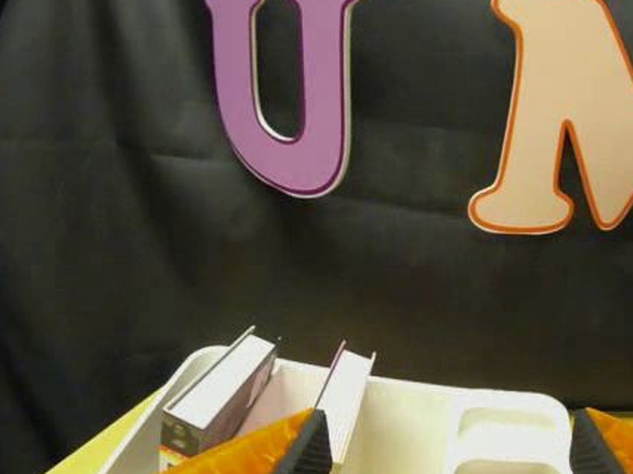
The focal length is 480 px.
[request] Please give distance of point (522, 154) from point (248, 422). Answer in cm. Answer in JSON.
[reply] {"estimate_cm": 40.4}
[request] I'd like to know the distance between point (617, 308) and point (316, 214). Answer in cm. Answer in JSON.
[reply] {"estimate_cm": 39.0}
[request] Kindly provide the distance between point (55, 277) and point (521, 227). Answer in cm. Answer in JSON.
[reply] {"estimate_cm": 64.4}
